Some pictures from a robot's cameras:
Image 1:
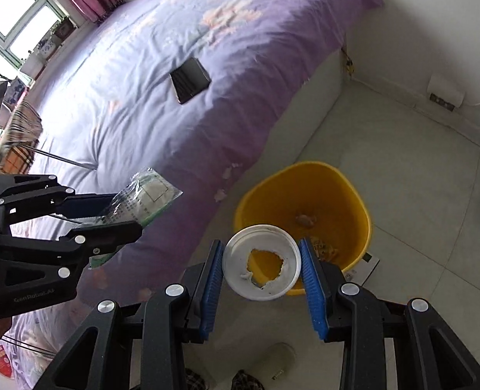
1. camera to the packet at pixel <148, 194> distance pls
Roughly 0.17 m.
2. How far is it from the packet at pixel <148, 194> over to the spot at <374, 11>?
It's about 0.83 m.
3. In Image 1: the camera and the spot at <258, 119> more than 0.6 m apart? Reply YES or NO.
NO
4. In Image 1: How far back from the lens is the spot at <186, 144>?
Somewhere near 0.39 m.
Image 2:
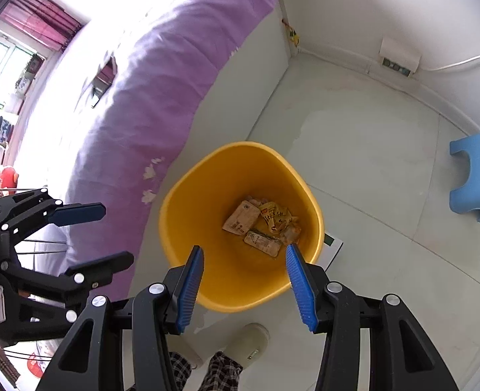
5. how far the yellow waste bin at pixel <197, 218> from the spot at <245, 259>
It comes to 0.16 m.
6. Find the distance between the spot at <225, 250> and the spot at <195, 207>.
roughly 0.13 m
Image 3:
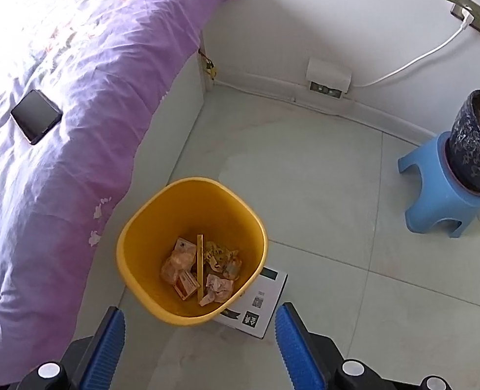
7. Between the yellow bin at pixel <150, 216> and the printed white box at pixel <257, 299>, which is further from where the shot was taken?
The printed white box is further away.
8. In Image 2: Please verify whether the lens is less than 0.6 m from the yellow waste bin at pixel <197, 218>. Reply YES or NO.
YES
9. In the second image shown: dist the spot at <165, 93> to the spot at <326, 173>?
approx 0.50 m
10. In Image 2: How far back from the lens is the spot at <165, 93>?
The camera is 0.28 m from the spot at <165, 93>.
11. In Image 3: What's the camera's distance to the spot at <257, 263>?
That's 0.53 m.
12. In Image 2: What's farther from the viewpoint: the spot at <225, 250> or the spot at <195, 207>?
The spot at <225, 250> is the farther one.
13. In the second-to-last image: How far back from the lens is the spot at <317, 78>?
Approximately 0.65 m.
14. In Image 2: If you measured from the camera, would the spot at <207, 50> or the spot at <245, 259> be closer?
The spot at <207, 50> is in front.
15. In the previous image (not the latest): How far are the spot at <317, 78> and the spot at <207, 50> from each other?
It comes to 0.53 m.
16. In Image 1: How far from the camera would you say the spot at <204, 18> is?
Depth: 0.58 m.
